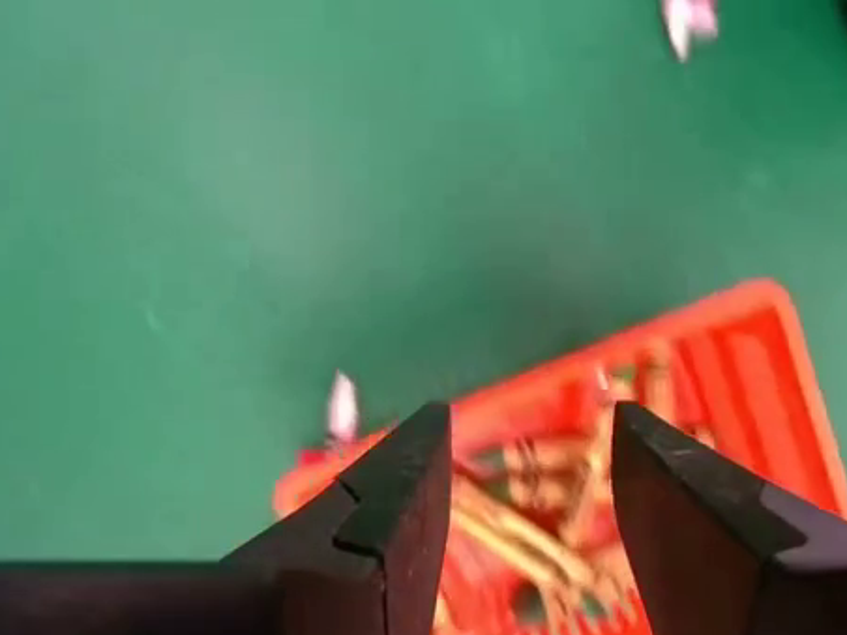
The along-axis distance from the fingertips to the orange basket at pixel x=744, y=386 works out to 3.3 in.
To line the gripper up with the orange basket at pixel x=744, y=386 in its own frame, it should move 2.9 in to the right and 1.2 in down.
